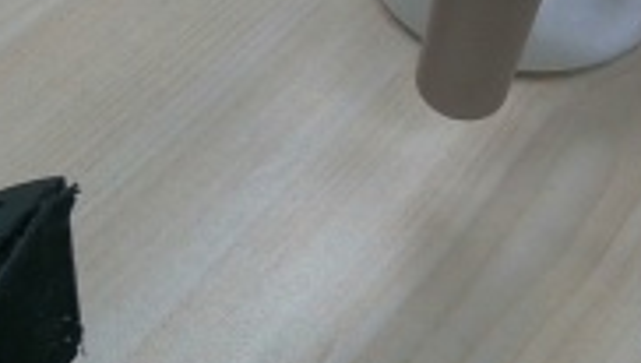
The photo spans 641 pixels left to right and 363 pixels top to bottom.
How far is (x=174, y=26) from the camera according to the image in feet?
0.630

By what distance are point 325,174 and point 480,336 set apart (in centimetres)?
4.8

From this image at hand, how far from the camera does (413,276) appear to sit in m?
0.157

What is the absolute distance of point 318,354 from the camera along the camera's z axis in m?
0.147

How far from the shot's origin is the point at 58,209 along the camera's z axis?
0.300 ft

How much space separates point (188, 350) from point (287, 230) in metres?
0.032

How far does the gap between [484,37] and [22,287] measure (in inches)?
3.48

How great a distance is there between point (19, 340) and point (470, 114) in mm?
96

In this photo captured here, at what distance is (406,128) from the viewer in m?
0.177

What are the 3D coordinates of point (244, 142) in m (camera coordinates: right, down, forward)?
(-0.017, -0.009, 0.173)

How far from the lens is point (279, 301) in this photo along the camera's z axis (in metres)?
0.152

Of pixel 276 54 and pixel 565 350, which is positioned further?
pixel 276 54

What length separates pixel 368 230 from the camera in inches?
6.38

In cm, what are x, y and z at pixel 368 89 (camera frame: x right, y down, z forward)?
(1.1, -2.2, 18.4)

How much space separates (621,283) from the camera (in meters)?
0.157

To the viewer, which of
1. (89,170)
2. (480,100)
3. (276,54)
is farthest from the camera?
(276,54)

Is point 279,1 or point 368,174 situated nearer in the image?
point 368,174

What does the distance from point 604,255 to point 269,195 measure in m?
0.072

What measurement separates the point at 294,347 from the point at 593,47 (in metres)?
0.100

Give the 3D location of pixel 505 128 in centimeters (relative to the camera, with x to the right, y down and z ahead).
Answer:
(4.3, -1.2, 17.8)

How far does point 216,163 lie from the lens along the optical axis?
17.0 centimetres

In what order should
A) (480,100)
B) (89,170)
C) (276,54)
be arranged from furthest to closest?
(276,54)
(89,170)
(480,100)

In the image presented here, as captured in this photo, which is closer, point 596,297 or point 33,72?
point 596,297
